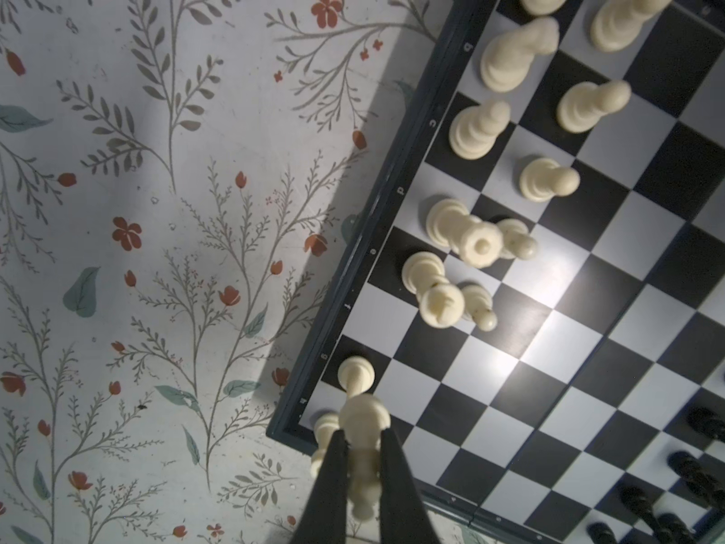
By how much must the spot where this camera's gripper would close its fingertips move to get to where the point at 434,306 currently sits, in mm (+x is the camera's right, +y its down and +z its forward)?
(24, -41, 3)

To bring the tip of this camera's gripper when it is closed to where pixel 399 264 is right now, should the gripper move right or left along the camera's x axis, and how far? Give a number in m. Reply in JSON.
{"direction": "right", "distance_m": 0.018}

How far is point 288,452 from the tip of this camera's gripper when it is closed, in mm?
123

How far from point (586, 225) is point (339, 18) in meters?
0.135

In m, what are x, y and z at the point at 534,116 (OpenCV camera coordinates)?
(0.068, -0.057, 0.121)

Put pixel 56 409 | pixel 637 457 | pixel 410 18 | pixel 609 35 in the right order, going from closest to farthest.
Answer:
pixel 609 35, pixel 410 18, pixel 637 457, pixel 56 409

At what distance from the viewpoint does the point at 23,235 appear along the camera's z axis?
165 mm

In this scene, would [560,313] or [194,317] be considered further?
[194,317]

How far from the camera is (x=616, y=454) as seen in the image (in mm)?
159

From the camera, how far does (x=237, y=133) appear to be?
0.482ft

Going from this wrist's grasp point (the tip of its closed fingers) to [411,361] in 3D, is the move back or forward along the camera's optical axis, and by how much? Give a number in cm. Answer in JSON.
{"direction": "forward", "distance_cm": 5.7}

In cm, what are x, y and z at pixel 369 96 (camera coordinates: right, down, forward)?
(0.4, -7.5, 14.0)

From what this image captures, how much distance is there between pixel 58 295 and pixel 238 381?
11.0cm

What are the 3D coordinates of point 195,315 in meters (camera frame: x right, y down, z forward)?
(-0.094, 0.023, 0.172)

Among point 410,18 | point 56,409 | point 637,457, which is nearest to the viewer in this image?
point 410,18

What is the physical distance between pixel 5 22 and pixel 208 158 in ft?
0.337

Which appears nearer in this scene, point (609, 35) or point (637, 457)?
point (609, 35)

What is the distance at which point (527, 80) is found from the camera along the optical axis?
0.386ft

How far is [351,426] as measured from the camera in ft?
0.321

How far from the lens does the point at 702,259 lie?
5.18 inches

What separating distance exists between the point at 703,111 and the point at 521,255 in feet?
0.296

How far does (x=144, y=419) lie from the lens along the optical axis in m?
0.192

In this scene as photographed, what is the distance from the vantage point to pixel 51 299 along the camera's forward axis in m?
0.174

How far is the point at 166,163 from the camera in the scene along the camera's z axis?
152 mm

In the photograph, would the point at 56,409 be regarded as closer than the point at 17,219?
No

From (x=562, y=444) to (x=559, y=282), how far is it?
8.4 centimetres

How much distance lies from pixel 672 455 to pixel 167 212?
28.7cm
